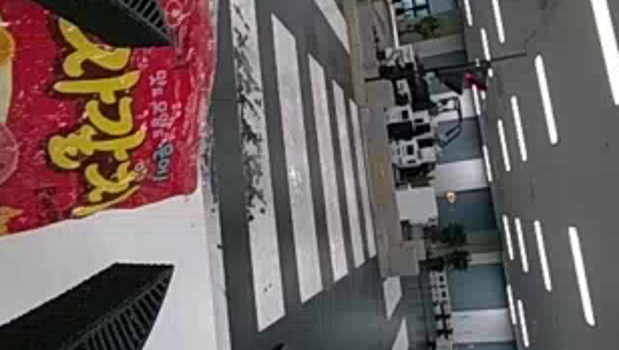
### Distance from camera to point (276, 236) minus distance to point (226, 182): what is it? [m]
0.55m

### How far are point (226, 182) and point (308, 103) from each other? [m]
1.91m

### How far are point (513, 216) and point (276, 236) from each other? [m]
9.40m

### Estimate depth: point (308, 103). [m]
4.09m

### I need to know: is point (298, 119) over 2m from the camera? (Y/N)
Y

